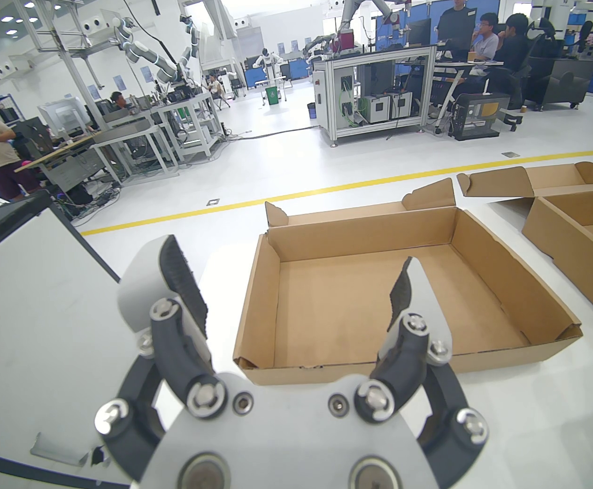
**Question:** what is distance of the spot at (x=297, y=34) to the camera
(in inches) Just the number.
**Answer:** 184.7

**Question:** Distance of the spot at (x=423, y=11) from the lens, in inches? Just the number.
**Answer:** 104.6

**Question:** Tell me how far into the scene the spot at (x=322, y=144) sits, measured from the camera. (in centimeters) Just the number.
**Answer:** 300.5

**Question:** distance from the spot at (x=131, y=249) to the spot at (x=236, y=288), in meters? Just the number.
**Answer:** 2.030

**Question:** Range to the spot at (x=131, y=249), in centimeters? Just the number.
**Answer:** 189.3

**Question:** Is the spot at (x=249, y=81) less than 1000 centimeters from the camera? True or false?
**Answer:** true

